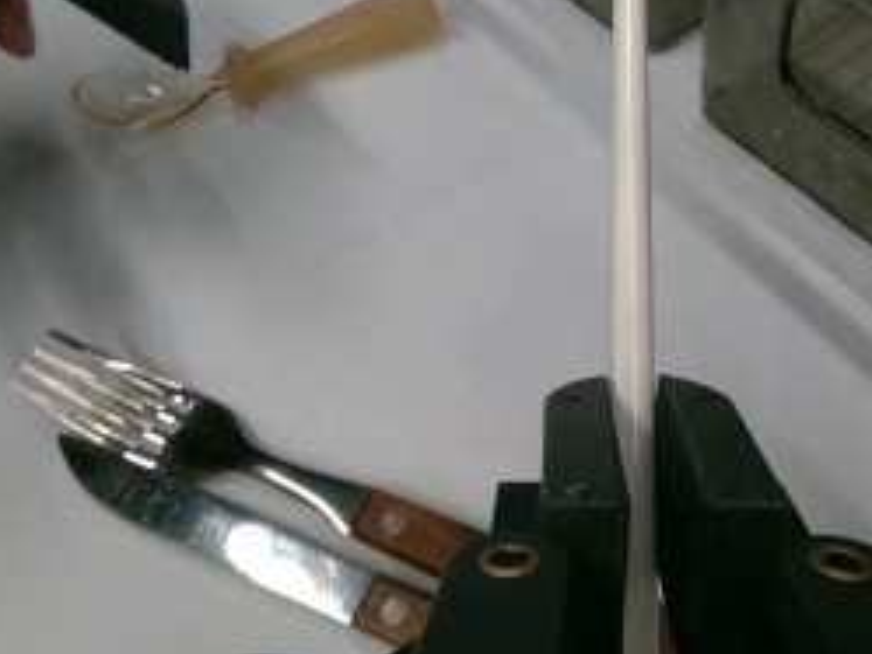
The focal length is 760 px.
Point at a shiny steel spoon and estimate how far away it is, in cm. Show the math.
Location: (386, 22)
Edge pixels: (89, 115), (436, 14)
Size in pixels = sqrt((436 - 89)^2 + (115 - 14)^2) = 361 px
True size ≈ 12.6 cm
Distance = focal length * true size / size in pixels = 760 * 12.6 / 361 = 26.5 cm
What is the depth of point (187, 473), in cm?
19.8
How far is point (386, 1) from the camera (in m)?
0.258
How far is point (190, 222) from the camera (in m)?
0.247
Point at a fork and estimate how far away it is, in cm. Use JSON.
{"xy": [113, 400], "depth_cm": 21.5}
